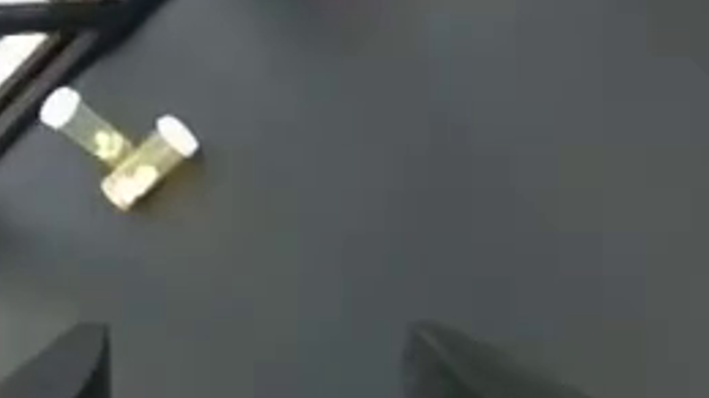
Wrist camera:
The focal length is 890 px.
Could you tell me how far apart the spot at (287, 303) and the spot at (36, 189) really are? Roughly is fine.
Answer:
29 cm
What's the depth to the spot at (604, 208)? Roughly is fine.
Answer:
37 cm
Straight-line distance, the spot at (58, 140) to the spot at (396, 39)? Roughly is fine.
Answer:
29 cm
